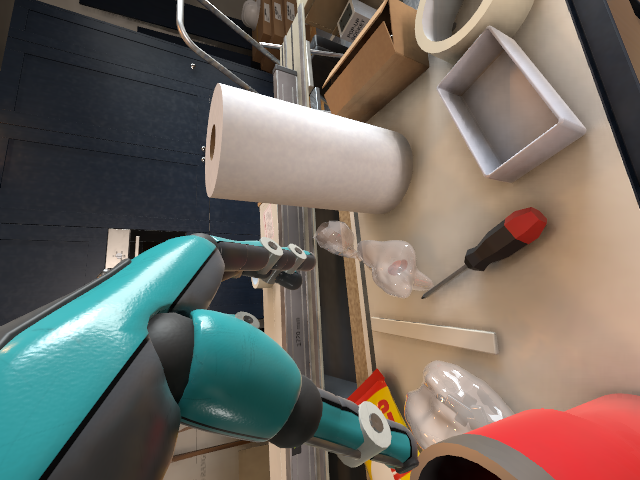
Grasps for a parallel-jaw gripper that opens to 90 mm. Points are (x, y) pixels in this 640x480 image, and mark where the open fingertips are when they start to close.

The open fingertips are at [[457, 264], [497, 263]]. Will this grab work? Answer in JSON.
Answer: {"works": false, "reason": "finger_hits_object"}

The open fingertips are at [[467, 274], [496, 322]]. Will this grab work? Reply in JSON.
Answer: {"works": false, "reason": "finger_hits_object"}

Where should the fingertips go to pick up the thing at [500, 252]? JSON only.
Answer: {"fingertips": [[465, 246], [488, 282]]}

